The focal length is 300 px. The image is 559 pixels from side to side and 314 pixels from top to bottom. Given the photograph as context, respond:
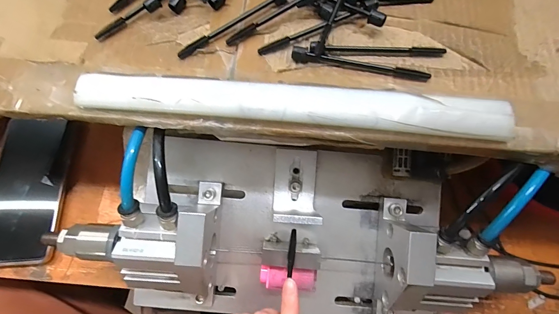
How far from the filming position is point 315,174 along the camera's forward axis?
28.4 centimetres

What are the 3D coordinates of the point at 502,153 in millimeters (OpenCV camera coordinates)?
(155, -2, 211)

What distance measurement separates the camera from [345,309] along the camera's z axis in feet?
0.92

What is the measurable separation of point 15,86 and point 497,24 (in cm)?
37.2

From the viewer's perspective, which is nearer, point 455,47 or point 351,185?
point 455,47

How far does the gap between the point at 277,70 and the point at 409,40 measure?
0.11 meters

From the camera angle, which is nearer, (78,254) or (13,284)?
(78,254)

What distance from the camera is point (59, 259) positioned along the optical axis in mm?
309

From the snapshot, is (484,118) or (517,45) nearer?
(484,118)

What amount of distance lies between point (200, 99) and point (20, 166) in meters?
0.36

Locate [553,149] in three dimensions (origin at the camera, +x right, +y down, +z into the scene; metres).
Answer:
(0.181, -0.005, 0.201)

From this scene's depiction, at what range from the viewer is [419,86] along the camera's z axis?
0.710 feet

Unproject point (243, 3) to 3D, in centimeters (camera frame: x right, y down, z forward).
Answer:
(-3.0, -12.7, 25.0)

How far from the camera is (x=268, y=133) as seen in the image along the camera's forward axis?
210mm

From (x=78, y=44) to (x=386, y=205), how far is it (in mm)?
288

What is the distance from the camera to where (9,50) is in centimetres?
23.6

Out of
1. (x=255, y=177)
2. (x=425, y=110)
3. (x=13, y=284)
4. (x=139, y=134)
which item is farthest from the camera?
(x=13, y=284)

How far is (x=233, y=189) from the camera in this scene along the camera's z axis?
0.28 meters

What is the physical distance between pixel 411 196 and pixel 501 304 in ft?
0.47

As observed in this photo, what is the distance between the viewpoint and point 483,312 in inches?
11.68

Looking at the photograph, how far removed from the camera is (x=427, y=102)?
0.655 feet

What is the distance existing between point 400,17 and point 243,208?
210 mm

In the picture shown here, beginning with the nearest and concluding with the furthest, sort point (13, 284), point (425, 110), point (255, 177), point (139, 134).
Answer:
point (425, 110) → point (139, 134) → point (255, 177) → point (13, 284)
